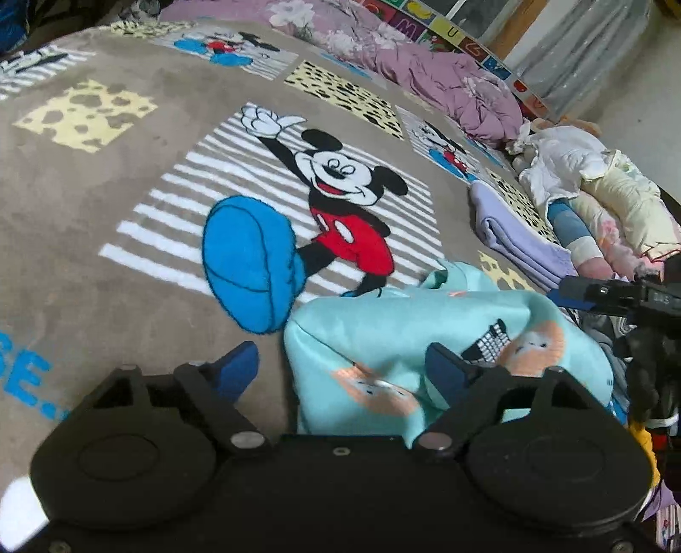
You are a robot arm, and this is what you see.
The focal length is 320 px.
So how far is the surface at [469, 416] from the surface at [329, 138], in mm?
429 mm

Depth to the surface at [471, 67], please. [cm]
122 cm

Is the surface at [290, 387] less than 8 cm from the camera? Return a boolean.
false

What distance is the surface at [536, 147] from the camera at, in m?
1.07 m

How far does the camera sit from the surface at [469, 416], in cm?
7 cm

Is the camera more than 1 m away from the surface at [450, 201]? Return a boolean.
false

